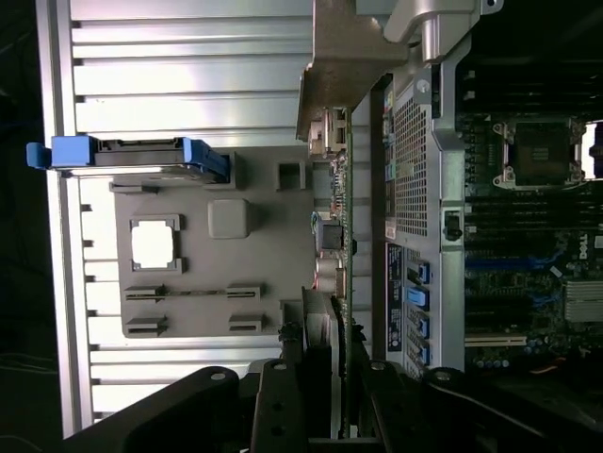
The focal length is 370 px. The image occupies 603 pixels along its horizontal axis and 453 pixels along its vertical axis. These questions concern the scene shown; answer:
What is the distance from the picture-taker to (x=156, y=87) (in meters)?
0.405

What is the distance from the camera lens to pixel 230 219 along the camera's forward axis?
26.7 centimetres

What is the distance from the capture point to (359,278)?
41.6 cm

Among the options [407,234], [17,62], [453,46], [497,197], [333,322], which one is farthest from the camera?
[17,62]

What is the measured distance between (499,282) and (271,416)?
0.387 m

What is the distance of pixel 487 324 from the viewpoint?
40.0 centimetres

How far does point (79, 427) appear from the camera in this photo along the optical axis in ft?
1.417

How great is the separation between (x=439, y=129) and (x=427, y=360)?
0.165m

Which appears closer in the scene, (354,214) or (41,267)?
(354,214)

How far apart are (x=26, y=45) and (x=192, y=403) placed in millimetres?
1607

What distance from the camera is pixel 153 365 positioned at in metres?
0.423

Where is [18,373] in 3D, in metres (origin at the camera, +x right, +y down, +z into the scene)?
(-0.999, 0.503, 1.298)

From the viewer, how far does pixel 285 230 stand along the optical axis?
0.408 metres

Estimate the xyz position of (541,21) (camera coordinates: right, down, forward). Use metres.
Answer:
(0.195, -0.170, 0.298)

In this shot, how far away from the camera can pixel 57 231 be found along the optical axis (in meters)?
0.413

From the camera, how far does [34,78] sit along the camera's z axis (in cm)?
124.8

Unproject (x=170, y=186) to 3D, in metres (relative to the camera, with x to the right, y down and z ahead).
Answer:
(-0.139, -0.048, 0.395)

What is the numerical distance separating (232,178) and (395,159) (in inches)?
6.27

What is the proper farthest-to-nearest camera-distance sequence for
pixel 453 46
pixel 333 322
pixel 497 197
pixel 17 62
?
pixel 17 62
pixel 497 197
pixel 453 46
pixel 333 322

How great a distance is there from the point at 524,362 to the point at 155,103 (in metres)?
0.491

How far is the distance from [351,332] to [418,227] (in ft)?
0.591

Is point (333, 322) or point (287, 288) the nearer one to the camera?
point (333, 322)

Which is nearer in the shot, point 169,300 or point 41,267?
point 169,300
